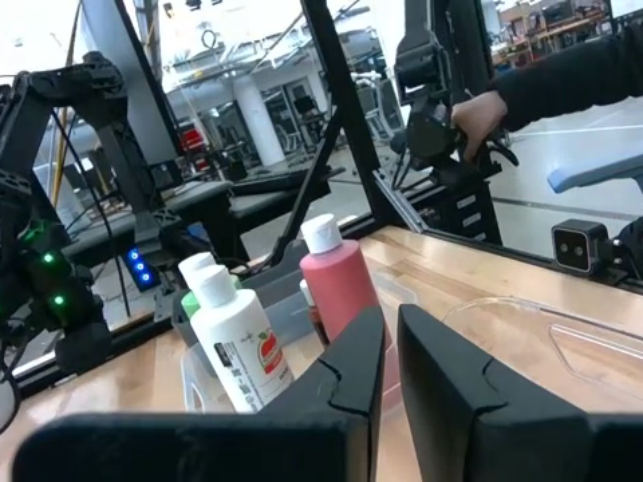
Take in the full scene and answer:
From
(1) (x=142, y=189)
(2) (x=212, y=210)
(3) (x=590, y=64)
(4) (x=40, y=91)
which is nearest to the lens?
(3) (x=590, y=64)

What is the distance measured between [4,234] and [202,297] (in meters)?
0.350

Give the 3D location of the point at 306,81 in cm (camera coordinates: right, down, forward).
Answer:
(-12.8, -140.5, 383.7)

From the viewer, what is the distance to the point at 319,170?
811 mm

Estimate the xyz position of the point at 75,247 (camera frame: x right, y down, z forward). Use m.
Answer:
(-0.592, 0.015, 1.085)

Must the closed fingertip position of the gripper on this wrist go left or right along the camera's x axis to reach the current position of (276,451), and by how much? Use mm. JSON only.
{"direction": "left", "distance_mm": 21}

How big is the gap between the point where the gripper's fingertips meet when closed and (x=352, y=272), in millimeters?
219

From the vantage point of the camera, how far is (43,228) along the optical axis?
1.849 ft

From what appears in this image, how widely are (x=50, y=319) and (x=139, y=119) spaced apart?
678mm

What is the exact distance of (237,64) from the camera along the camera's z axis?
12.476ft

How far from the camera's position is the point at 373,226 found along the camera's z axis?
84.7cm

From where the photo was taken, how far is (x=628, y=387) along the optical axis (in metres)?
0.289

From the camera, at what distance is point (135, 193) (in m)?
0.692

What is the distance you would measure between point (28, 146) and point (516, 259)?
63.0 cm

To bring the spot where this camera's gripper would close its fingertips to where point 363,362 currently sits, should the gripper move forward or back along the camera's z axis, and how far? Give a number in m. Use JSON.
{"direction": "back", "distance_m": 0.036}

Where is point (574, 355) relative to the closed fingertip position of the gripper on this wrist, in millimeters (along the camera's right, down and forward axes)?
(188, 73, 229)

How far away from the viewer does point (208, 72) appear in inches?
149.35

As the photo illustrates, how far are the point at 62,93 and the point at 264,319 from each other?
49.8cm

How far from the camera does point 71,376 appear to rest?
2.311 feet

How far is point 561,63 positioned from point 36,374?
0.894 m

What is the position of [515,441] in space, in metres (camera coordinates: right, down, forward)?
(0.022, 0.022, 0.046)

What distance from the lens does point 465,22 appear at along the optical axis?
804 millimetres

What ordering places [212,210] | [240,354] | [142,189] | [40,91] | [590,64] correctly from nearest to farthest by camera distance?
[240,354] → [590,64] → [40,91] → [142,189] → [212,210]

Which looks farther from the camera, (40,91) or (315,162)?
(315,162)

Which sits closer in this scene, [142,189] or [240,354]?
[240,354]

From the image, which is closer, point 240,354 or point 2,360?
point 240,354

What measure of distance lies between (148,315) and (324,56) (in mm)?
559
